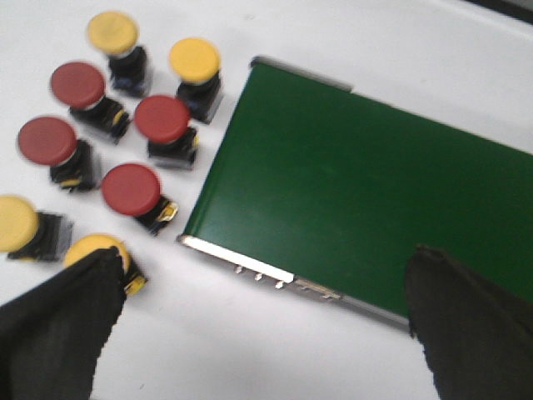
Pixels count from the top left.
Query: Is the width of the big glossy red button cap at <130, 187> under 59 millimeters?
Options: No | Yes
Result: Yes
Query: Do you think the yellow button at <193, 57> is narrow enough for the gripper fingers if they open to 70 millimeters?
Options: Yes | No
Result: Yes
Query: For the big glossy red button cap at <130, 187> to end up horizontally centred in the image, which way sideways does it need to move?
Options: right | left
Result: right
Query: Regarding the picture, is the big glossy red button cap at <130, 187> down or up from the yellow button?
Options: up | down
Result: down
